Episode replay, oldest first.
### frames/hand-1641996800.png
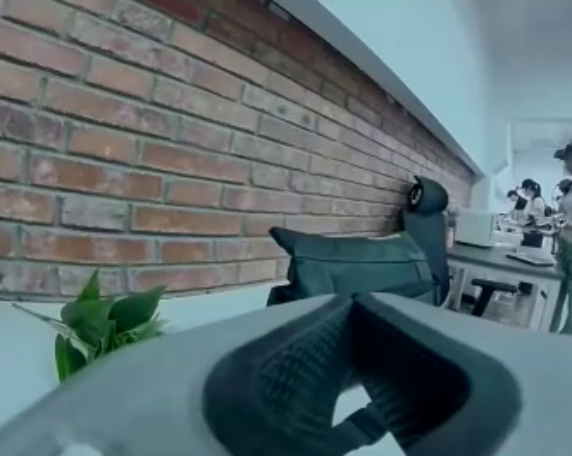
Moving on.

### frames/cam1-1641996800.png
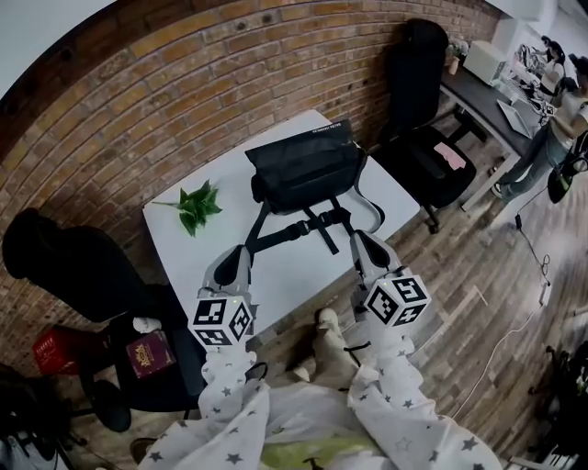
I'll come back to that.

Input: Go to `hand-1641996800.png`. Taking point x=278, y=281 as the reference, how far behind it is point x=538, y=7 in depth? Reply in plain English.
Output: I'd say 40.5 cm.
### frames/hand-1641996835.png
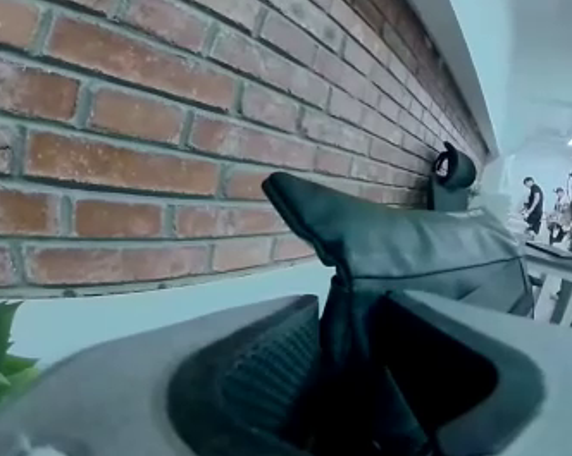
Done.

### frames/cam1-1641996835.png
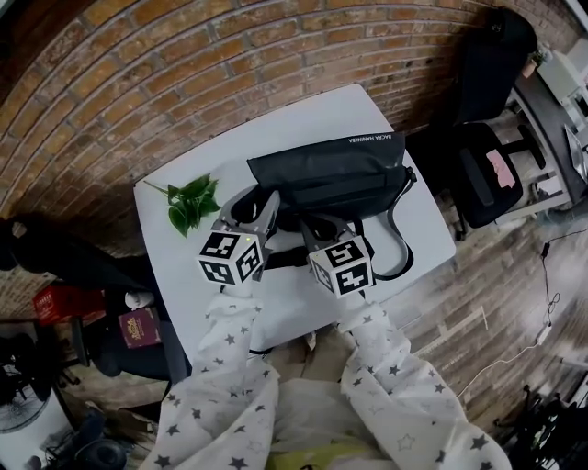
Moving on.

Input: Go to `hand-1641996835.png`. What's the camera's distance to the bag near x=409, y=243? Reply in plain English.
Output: The bag near x=409, y=243 sits about 12.1 cm away.
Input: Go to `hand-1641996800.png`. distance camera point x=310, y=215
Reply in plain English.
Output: I'd estimate 75.8 cm.
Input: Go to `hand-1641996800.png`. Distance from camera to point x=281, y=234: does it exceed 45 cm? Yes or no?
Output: No.
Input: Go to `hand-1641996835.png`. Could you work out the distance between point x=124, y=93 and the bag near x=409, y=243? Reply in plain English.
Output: I get 31.3 cm.
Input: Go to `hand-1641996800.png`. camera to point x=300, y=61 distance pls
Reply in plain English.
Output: Maybe 60.0 cm.
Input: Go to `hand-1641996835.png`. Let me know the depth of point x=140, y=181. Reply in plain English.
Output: I'd estimate 30.2 cm.
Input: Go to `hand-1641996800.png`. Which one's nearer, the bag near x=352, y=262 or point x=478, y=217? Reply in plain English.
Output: The bag near x=352, y=262 sits closer.
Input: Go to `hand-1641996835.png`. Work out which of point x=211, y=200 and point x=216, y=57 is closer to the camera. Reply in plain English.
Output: Point x=216, y=57.
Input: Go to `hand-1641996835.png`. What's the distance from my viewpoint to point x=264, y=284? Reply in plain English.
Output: About 47.5 cm from the camera.
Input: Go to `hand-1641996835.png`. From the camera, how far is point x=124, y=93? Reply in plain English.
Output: About 25.2 cm from the camera.
